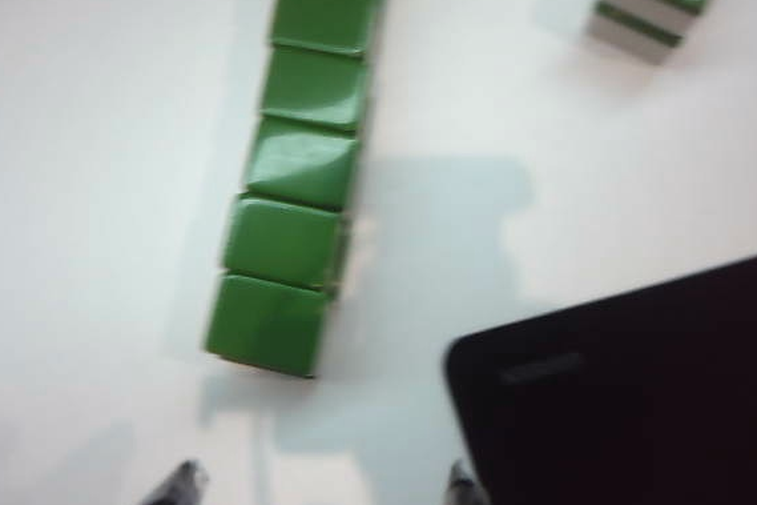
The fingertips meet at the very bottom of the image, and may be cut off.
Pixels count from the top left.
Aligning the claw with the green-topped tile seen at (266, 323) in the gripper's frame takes 3 cm to the left and 6 cm down.
